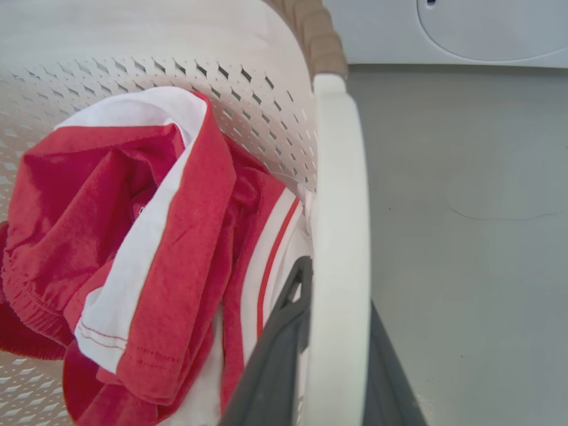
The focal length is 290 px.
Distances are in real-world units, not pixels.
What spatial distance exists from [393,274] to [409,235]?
30 mm

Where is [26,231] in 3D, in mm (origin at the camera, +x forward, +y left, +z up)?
(188, 155, -12)

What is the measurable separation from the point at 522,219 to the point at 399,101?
124 mm

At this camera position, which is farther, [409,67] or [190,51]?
[409,67]

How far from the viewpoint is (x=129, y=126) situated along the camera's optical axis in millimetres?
192

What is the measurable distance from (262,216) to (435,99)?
15.9 centimetres

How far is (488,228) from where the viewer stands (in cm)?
18.0

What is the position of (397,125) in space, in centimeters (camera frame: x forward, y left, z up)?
(21.9, -8.8, 6.7)

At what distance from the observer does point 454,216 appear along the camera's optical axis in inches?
7.48

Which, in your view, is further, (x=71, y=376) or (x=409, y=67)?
(x=409, y=67)

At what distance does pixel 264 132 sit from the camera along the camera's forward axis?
0.185 m

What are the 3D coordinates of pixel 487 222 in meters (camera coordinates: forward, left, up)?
(0.181, -0.139, -0.006)

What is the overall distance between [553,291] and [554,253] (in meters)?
0.025

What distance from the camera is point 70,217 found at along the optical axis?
186 mm

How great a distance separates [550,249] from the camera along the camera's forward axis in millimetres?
162

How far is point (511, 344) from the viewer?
0.516ft

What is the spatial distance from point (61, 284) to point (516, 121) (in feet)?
1.041

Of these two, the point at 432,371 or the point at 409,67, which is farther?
the point at 409,67

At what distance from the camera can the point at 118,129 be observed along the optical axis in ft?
0.630

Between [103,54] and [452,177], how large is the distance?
232 millimetres

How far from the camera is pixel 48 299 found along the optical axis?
18.1cm
